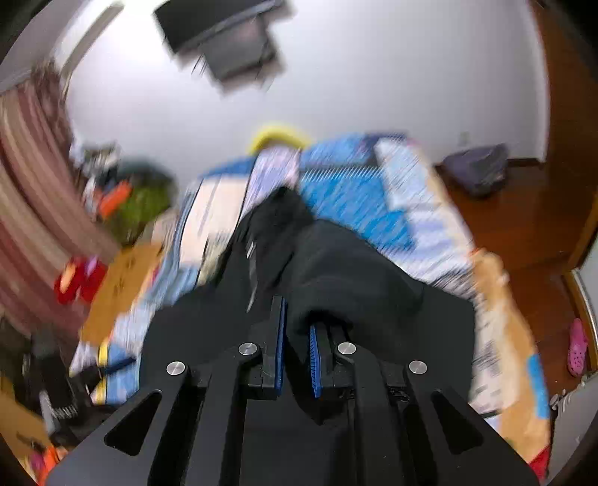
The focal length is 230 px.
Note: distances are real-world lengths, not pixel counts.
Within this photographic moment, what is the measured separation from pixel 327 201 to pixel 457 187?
1137 mm

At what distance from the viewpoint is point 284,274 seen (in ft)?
1.253

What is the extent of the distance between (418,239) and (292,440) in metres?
0.400

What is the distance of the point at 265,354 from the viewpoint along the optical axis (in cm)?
7.3

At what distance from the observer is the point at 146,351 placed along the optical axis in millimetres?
373

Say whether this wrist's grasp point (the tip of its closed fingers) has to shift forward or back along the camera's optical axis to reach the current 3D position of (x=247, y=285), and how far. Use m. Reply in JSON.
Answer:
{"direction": "forward", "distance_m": 0.260}

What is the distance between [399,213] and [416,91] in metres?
1.103

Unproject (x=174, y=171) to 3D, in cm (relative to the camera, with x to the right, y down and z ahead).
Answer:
(-92.0, -60.1, 157.5)

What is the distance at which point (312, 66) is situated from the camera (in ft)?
3.238

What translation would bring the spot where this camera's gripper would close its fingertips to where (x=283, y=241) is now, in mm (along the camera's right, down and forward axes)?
(-16, -48, 287)

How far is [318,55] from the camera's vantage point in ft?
3.070

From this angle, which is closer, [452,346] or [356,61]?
[452,346]

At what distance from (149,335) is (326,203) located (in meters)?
0.515

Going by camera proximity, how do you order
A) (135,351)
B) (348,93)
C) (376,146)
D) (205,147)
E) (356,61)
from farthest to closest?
(205,147) > (348,93) > (356,61) > (376,146) > (135,351)

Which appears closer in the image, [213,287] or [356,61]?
[213,287]

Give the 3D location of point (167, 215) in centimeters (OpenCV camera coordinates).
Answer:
(-67.4, -17.5, 111.0)

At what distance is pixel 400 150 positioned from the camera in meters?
0.584

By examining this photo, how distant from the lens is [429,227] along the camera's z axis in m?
0.416

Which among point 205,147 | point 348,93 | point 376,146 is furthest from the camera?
point 205,147

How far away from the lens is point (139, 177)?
53.89 inches

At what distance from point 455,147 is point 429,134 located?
0.228 meters

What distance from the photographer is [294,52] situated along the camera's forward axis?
0.933m

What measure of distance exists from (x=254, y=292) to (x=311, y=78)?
4.071 ft

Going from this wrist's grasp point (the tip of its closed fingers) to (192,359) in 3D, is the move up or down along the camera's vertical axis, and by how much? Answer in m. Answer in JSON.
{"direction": "down", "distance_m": 0.148}

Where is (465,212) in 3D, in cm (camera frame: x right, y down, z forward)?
(96.4, -19.8, 100.2)

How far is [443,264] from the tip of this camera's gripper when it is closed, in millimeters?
290

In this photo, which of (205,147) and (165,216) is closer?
(165,216)
